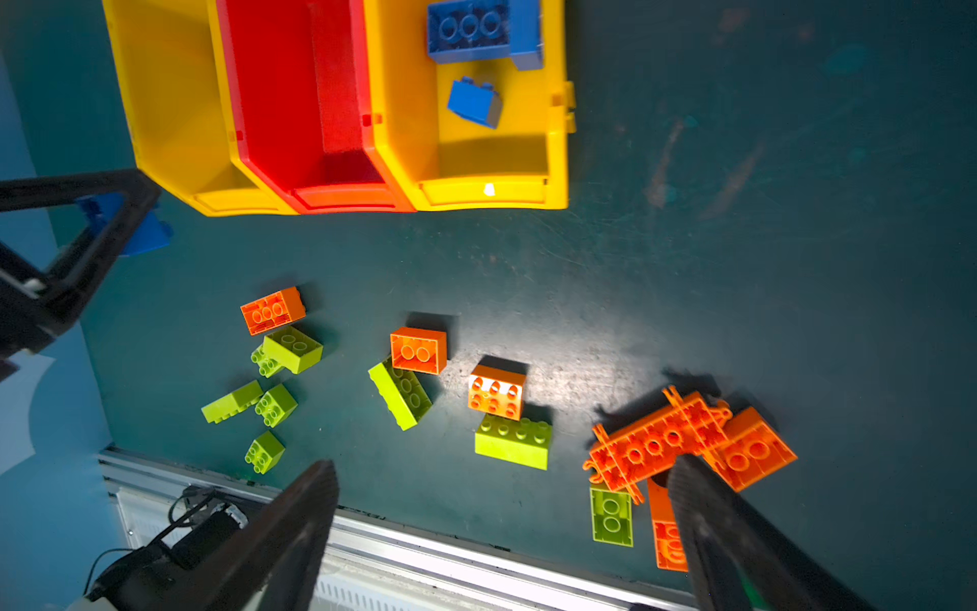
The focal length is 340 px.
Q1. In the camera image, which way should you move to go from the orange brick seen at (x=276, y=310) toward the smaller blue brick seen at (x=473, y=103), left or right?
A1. right

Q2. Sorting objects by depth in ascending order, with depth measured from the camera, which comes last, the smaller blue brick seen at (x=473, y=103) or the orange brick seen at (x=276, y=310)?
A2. the orange brick

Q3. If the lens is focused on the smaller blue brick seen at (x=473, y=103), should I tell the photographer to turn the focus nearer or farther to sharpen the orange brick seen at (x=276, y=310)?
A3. farther

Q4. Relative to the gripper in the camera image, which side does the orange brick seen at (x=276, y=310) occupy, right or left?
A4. left

